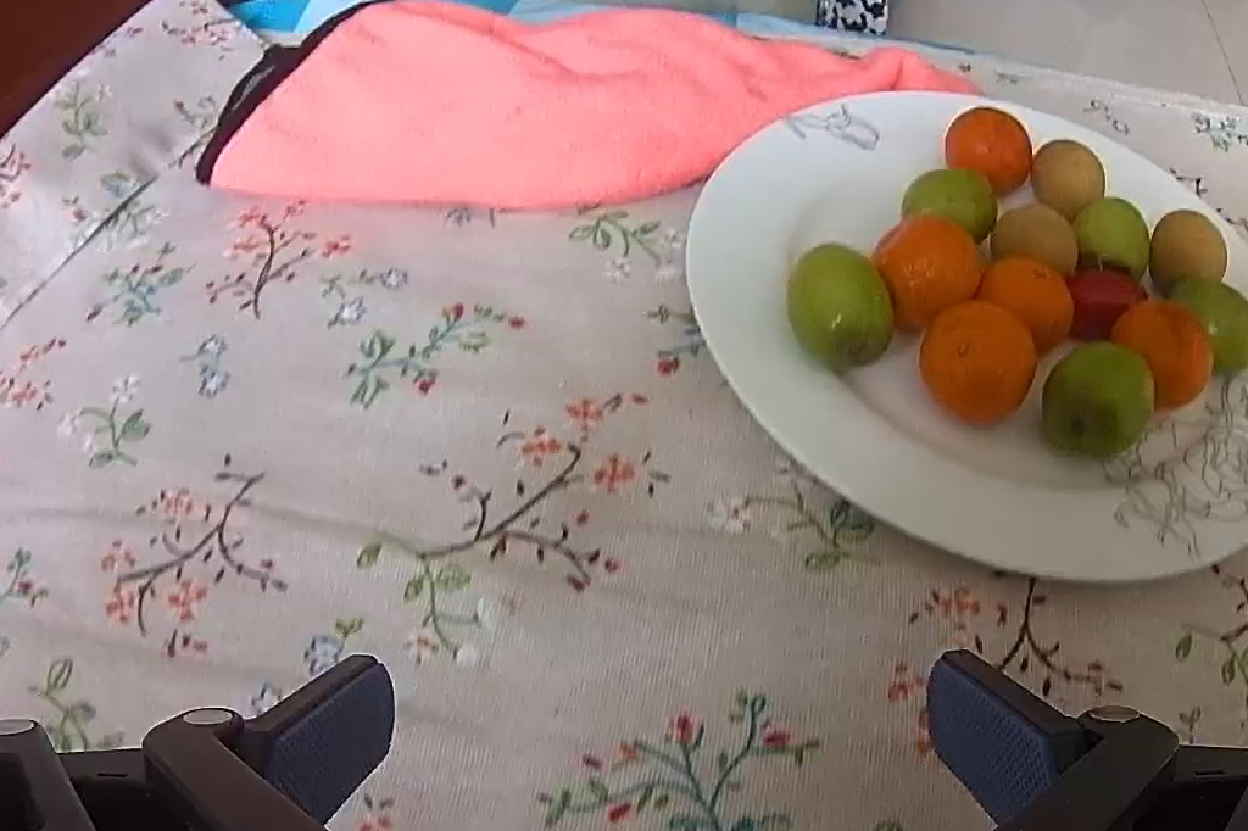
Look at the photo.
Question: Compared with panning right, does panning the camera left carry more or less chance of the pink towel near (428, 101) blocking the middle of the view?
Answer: more

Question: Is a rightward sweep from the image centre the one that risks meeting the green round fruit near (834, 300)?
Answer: yes

